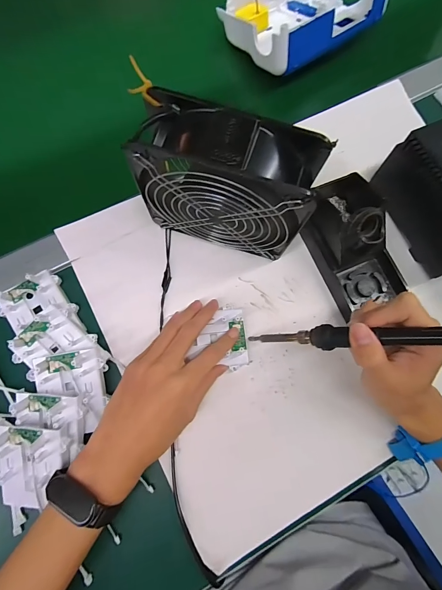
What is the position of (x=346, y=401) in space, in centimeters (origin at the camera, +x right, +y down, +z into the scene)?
(13.2, 11.2, 32.5)

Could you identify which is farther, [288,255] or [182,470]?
[288,255]

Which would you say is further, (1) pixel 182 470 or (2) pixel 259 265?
(2) pixel 259 265

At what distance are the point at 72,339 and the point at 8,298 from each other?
3.33 inches

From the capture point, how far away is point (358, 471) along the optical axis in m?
0.309

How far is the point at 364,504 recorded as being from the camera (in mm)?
483

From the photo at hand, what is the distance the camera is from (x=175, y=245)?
0.366 metres

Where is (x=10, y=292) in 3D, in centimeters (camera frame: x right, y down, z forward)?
(-22.2, -0.3, 32.6)

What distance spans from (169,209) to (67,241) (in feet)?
0.409

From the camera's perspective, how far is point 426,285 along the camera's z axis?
36.5 centimetres

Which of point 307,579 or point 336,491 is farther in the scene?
point 307,579

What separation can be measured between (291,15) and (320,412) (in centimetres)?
52.0

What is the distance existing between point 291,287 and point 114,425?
0.228 meters

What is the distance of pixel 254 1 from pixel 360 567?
2.371 ft

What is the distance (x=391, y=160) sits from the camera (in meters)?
0.339

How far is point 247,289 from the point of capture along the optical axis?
14.03 inches

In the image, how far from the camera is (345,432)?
318mm

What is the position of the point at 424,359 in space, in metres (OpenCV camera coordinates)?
(0.160, 0.050, 0.244)

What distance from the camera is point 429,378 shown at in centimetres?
25.5

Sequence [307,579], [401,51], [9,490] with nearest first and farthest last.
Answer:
[9,490] < [307,579] < [401,51]

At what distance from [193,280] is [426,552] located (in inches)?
19.55

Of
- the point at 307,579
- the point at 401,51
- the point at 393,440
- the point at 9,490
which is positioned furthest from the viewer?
the point at 401,51

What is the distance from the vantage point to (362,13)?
407mm
